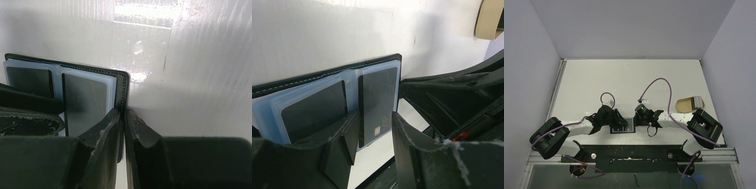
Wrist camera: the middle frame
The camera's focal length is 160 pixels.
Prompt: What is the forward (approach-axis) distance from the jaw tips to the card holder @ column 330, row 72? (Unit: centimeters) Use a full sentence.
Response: The gripper's remaining advance to be level with the card holder @ column 330, row 72 is 0.9 cm.

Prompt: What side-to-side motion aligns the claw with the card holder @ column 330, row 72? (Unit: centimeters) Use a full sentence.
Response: Laterally, the card holder @ column 330, row 72 lies away from the gripper tips by 3.3 cm to the left.

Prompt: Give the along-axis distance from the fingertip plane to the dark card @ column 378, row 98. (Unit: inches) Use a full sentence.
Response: In the pointing direction, the distance still to close between the jaws and the dark card @ column 378, row 98 is 0.8 in.

